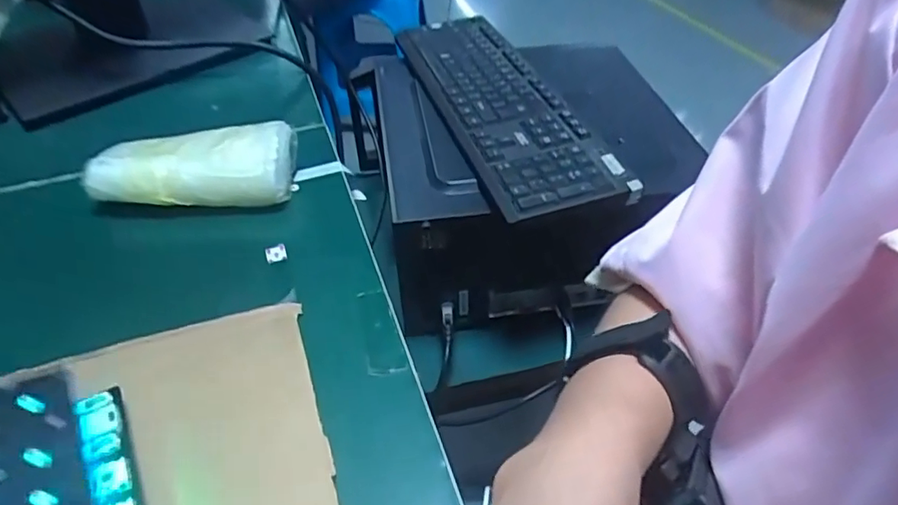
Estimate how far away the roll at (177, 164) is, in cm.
37.5
